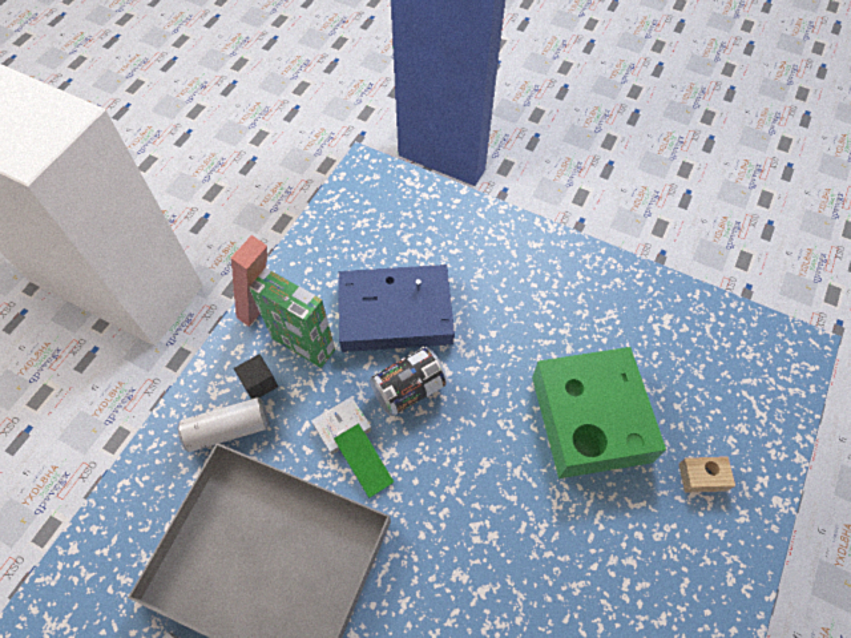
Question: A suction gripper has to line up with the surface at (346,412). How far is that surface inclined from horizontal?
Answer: around 0 degrees

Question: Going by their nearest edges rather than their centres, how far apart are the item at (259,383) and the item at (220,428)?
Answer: around 1cm

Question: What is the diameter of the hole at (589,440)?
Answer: around 5cm

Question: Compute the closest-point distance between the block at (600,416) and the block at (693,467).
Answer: around 4cm

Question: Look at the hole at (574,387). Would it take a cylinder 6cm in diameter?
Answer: no

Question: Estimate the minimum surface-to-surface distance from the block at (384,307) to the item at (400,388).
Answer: around 2cm

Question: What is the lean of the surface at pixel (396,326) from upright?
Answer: around 90 degrees

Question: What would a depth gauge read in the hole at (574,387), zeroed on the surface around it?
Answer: around 2cm

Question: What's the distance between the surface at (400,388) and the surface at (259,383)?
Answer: around 23cm

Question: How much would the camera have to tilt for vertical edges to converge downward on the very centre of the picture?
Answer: around 28 degrees

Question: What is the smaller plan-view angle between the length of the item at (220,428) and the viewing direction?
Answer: around 72 degrees

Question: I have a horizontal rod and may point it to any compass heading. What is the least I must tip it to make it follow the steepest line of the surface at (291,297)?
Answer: around 0 degrees

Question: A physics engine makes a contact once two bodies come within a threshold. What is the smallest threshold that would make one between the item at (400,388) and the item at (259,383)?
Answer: around 16cm

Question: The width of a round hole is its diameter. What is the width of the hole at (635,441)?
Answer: around 3cm

